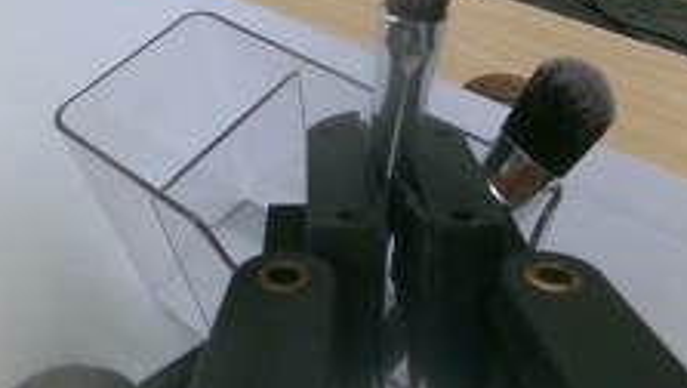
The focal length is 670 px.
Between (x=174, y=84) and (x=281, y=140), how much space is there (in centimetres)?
4.0

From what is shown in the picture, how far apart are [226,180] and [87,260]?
0.115m

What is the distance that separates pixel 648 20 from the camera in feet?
4.507

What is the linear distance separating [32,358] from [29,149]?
0.361 feet

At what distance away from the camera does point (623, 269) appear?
0.851ft

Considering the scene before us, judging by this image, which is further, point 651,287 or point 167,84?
point 651,287

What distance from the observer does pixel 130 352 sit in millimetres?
251

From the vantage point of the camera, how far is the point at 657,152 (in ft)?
1.044

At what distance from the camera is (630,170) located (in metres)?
0.288

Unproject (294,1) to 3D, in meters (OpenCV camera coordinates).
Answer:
(-0.031, -0.119, 0.404)

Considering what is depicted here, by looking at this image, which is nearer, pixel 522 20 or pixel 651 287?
pixel 651 287

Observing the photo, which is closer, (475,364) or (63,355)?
(475,364)

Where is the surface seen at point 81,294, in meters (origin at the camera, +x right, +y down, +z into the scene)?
(-0.104, 0.039, 0.266)

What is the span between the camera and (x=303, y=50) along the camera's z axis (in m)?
0.347

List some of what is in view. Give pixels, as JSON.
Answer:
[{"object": "clear organizer", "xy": [180, 146]}, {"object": "makeup brush", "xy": [408, 53]}]

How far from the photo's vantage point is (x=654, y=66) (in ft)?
1.165

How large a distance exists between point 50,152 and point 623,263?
25.5 cm

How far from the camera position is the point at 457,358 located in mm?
86
